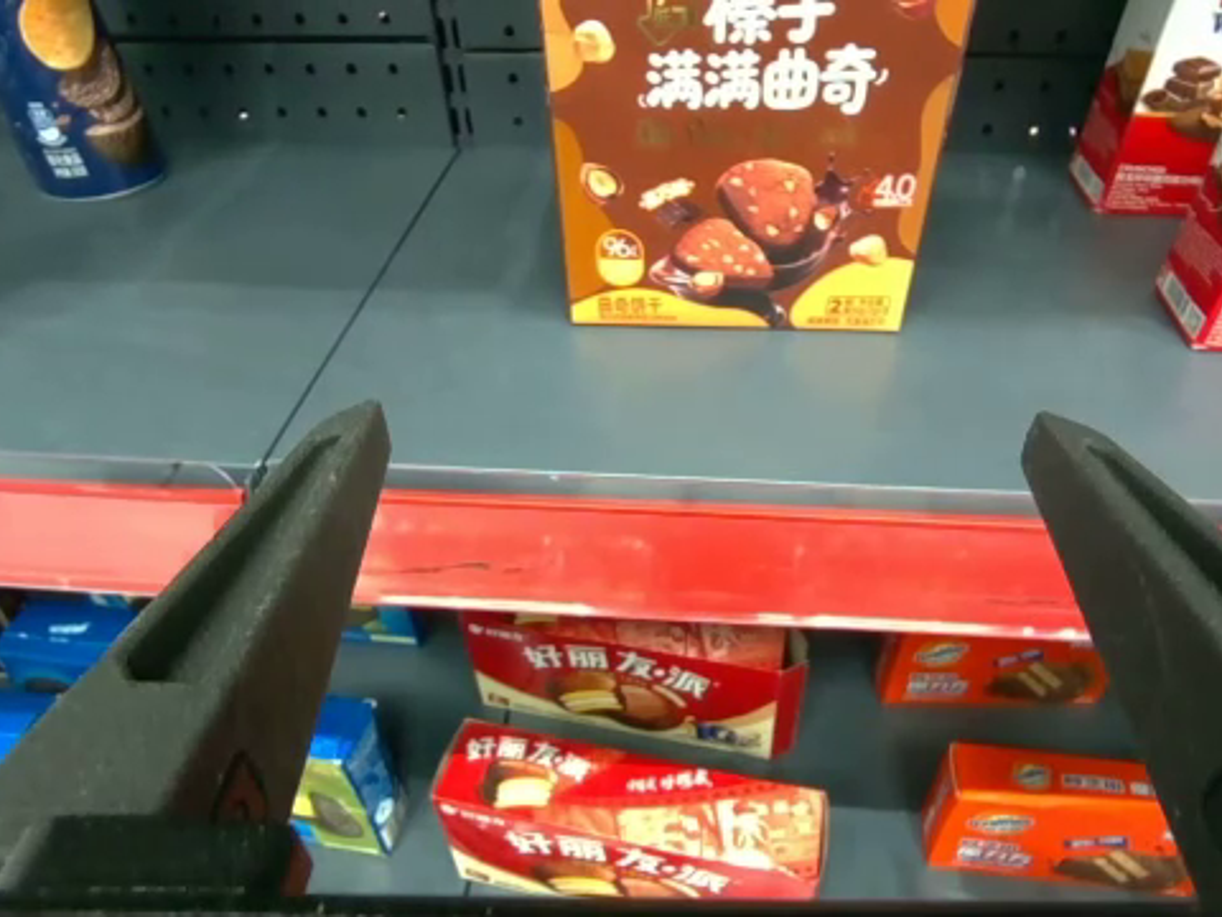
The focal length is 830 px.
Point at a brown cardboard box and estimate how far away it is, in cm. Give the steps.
Location: (752, 154)
Edges: (553, 165), (938, 165)
Size in the image = 938 − 553 = 385 px
Actual size ≈ 13.7 cm
Distance from the camera = focal length × actual size / size in the image = 830 × 13.7 / 385 = 29.5 cm
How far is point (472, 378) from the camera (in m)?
0.325
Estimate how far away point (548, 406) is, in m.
0.311
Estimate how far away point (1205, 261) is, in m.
0.326
